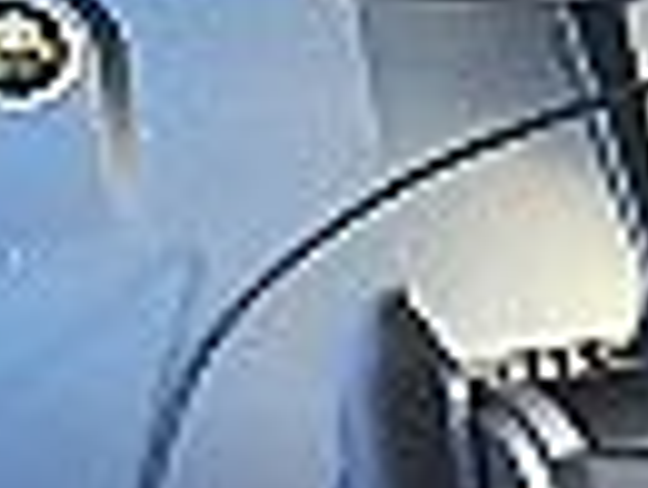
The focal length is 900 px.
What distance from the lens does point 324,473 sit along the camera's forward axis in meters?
0.439

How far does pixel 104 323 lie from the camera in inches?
16.71

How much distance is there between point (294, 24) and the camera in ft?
1.614

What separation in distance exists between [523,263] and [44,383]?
0.889ft

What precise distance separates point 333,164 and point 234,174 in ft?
0.174

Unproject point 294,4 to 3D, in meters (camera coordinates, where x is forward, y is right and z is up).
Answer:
(0.495, -0.015, 0.130)

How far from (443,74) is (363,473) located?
25.6 cm

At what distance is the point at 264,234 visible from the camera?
1.499ft

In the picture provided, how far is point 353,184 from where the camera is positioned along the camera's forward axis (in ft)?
1.572

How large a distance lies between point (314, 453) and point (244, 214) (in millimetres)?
122

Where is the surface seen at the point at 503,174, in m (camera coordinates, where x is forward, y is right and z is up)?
(0.549, 0.113, 0.044)

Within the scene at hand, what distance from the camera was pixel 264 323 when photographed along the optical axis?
1.463 ft

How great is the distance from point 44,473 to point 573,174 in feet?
1.162

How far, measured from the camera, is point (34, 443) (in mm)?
405

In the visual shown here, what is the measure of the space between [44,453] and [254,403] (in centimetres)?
9.0

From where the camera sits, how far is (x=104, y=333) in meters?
0.424

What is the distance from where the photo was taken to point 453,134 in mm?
547

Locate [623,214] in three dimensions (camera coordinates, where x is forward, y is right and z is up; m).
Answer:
(0.572, 0.199, 0.020)
